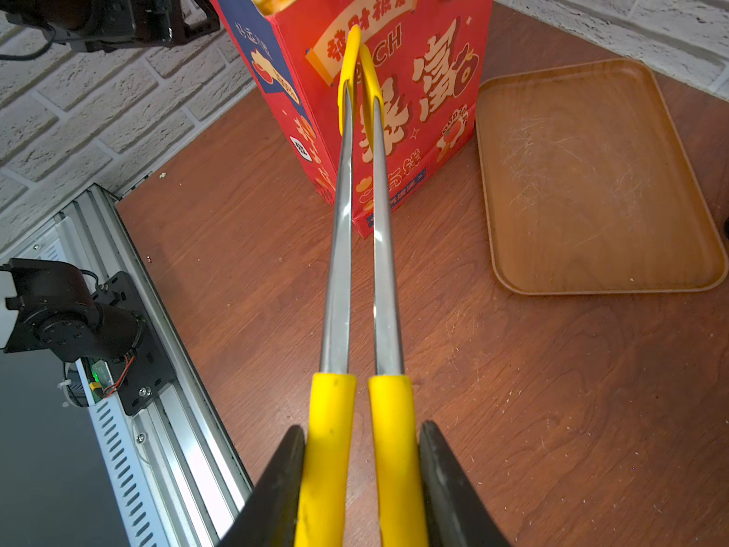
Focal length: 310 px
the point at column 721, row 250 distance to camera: 31.4 centimetres
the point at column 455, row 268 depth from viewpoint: 37.0 centimetres
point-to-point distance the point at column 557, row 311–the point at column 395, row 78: 27.6 centimetres
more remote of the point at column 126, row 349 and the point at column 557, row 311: the point at column 126, row 349
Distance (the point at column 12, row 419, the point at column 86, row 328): 22.4 centimetres
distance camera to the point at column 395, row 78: 26.4 centimetres
